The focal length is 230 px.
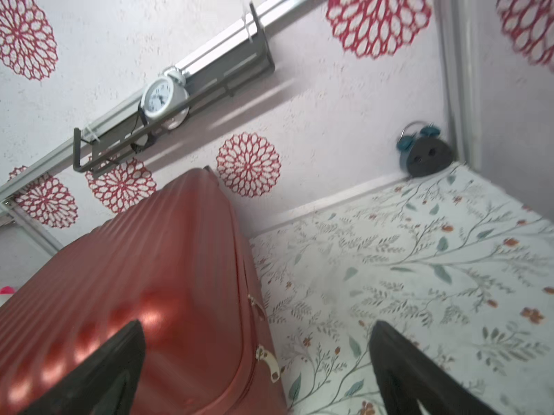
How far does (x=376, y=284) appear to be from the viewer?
39.0 centimetres

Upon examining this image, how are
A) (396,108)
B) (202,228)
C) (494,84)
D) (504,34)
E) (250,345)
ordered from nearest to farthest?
(250,345) → (202,228) → (504,34) → (494,84) → (396,108)

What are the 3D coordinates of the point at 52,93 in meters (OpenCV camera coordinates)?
(-0.546, -0.258, 0.516)

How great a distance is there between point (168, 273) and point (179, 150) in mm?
455

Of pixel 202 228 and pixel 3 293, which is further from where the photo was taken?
pixel 3 293

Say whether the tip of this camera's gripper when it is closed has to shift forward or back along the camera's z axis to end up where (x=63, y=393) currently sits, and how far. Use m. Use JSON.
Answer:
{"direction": "back", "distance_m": 0.038}

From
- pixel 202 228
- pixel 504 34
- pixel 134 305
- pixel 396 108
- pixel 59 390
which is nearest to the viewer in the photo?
pixel 59 390

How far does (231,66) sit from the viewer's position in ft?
1.417

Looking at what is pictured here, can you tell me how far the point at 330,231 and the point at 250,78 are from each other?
33.6cm

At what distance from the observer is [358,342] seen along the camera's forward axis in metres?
0.335

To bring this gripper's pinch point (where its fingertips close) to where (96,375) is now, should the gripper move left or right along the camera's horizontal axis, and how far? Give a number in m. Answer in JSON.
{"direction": "left", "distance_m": 0.046}

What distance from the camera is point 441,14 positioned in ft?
1.420

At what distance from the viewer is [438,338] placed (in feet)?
0.991

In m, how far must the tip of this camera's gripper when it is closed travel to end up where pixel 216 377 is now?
0.141

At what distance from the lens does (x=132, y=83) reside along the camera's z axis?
0.511 meters

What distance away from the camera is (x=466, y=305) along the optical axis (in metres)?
0.317

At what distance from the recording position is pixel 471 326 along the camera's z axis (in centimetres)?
29.9

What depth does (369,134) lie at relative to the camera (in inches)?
21.81

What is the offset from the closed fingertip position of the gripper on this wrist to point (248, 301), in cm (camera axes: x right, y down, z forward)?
(-2.9, 6.0, 19.4)

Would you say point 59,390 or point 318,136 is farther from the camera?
point 318,136

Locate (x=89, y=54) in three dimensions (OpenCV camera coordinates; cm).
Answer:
(-41.9, -31.7, 47.9)

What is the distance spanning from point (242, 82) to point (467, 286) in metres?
0.455

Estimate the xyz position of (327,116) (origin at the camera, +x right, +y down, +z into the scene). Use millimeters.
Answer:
(113, -194, 538)

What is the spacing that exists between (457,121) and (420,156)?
0.316ft

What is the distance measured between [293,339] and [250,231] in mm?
364

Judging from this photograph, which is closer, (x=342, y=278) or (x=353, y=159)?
(x=342, y=278)

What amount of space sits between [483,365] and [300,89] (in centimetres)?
49.7
